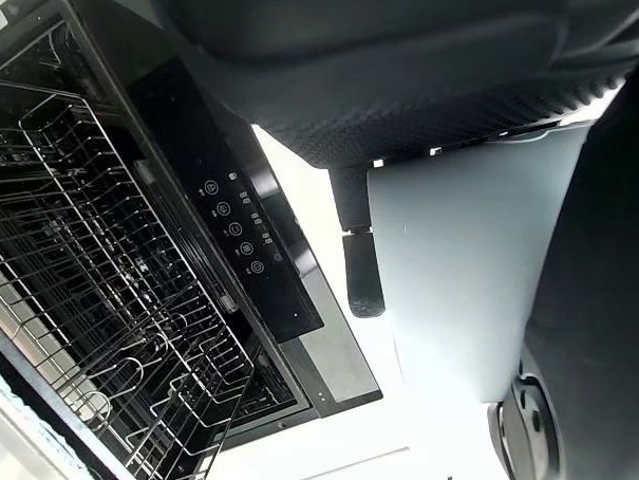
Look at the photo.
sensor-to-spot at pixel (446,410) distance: 11 centimetres
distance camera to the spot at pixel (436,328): 9 centimetres
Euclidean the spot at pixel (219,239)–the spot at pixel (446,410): 41 centimetres
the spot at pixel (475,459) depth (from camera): 12 centimetres
